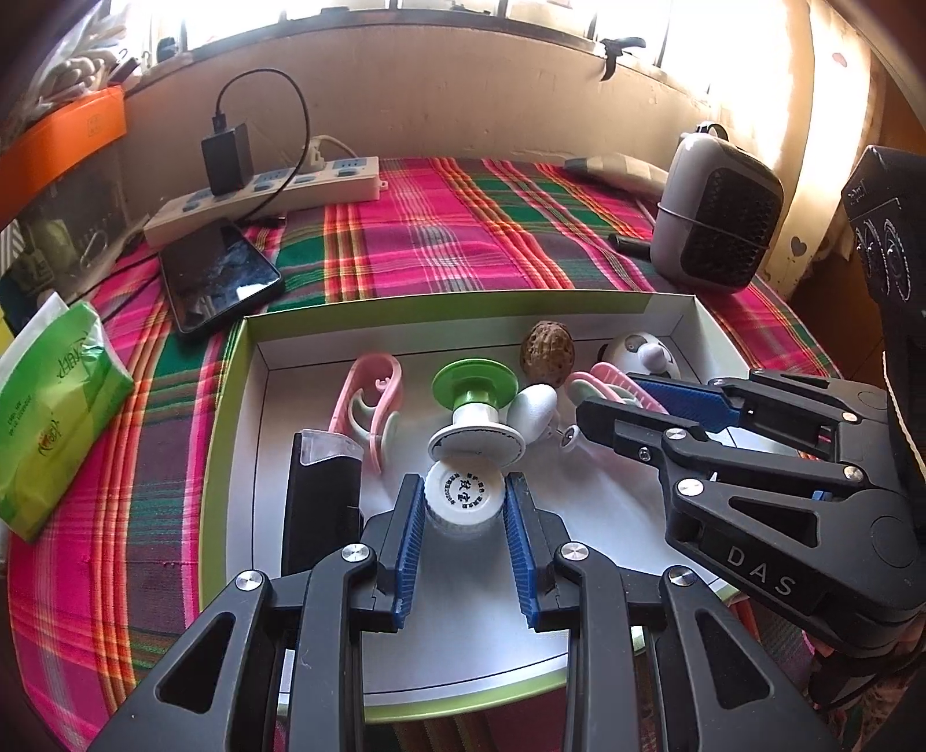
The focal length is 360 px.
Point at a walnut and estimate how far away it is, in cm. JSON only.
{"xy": [547, 351], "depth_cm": 14.5}
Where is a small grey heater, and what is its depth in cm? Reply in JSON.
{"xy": [718, 214], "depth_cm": 19.2}
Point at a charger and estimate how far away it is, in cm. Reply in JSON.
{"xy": [227, 160], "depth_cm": 22.3}
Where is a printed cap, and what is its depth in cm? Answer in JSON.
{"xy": [462, 496], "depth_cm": 11.2}
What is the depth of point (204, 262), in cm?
20.1
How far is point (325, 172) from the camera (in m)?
0.27
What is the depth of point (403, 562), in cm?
7.7
